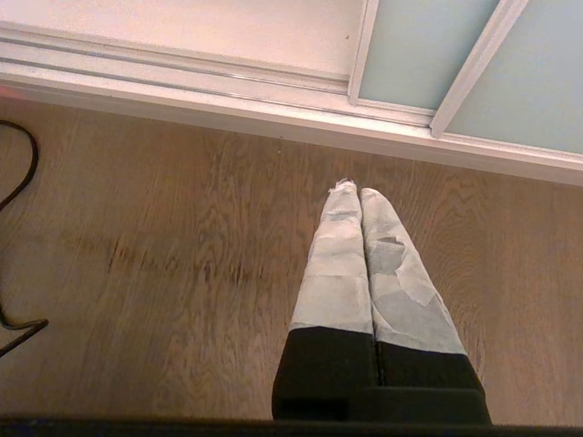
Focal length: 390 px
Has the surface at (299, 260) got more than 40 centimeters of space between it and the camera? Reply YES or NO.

YES

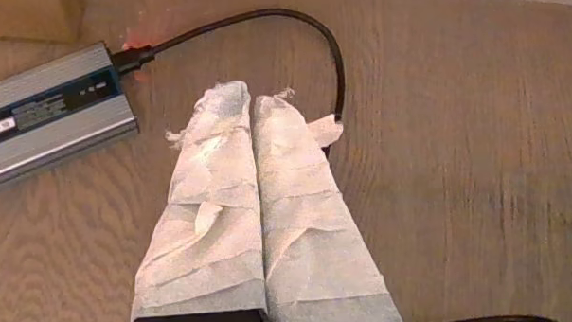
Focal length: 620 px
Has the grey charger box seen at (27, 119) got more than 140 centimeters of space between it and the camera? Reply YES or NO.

NO

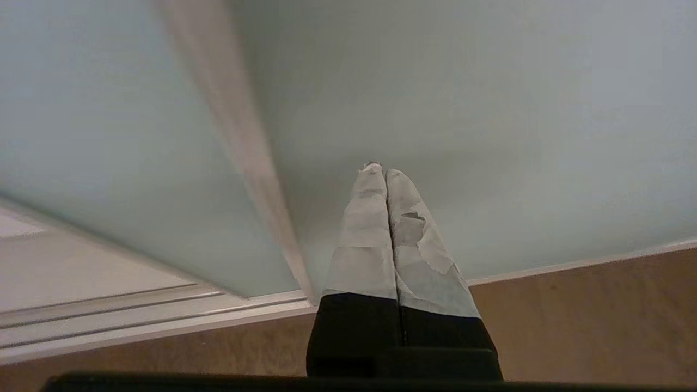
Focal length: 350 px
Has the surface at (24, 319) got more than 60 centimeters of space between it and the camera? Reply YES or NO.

YES

